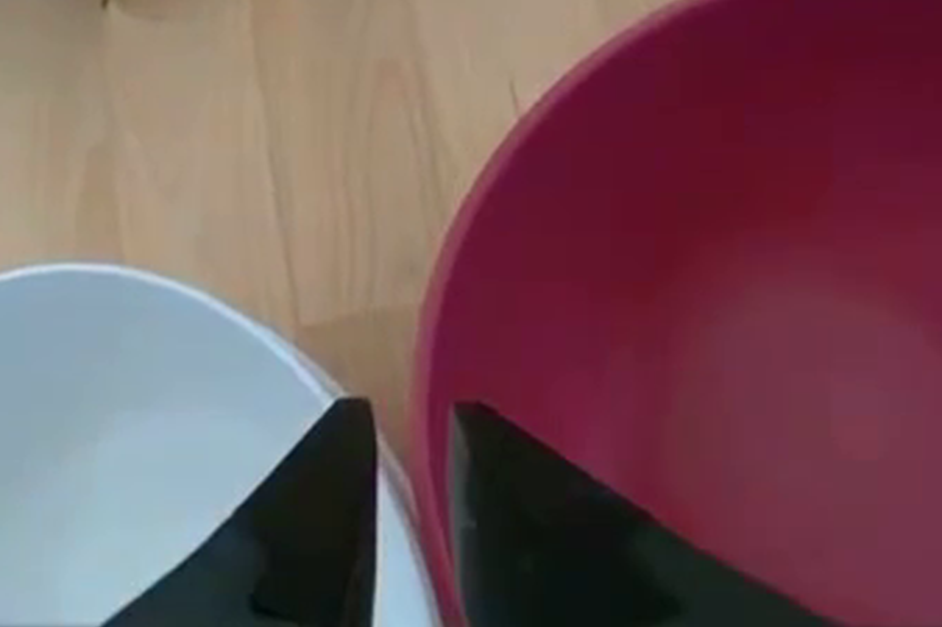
How far past the fingertips, in the pointing direction, is the white bowl at (48, 430)?
Answer:
9 centimetres
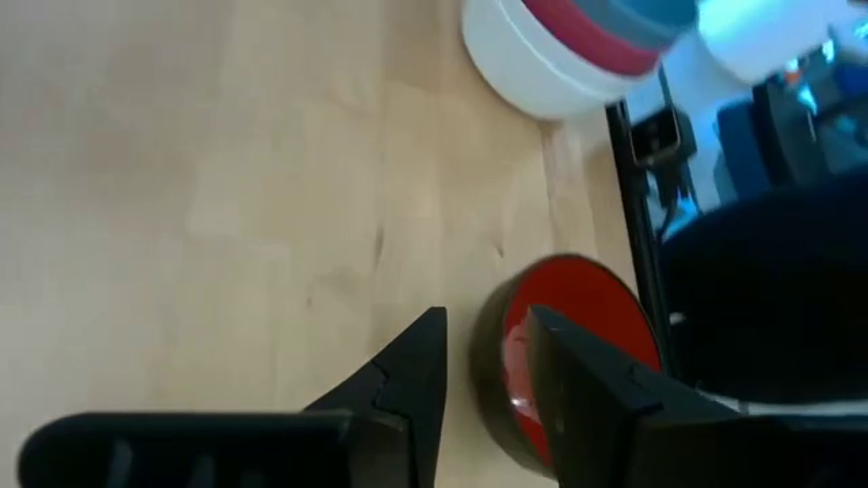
How far past the fingertips, in the pointing direction, is the white bowl at (520, 73)?
Answer:
24 centimetres
